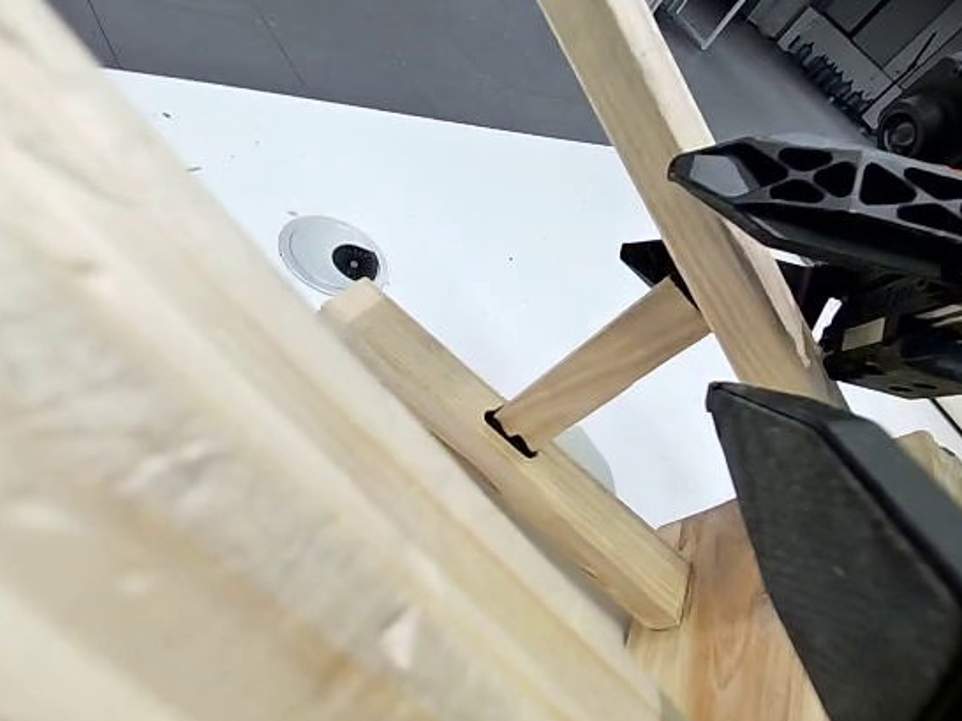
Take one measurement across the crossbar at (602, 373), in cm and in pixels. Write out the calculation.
Real size ≈ 2.6 cm
Edge pixels: (582, 345), (618, 395)
Size in pixels = √((618 - 582)² + (395 - 345)²) = 62 px
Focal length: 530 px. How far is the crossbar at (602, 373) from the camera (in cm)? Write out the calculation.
Depth = focal length × real size / size in pixels = 530 × 2.6 / 62 = 22.2 cm
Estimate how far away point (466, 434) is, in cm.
25.0
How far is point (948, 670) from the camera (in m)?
0.053
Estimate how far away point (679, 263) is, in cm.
17.4
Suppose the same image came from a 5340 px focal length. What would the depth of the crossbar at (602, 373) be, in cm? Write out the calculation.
Depth = focal length × real size / size in pixels = 5340 × 2.6 / 62 = 223.9 cm
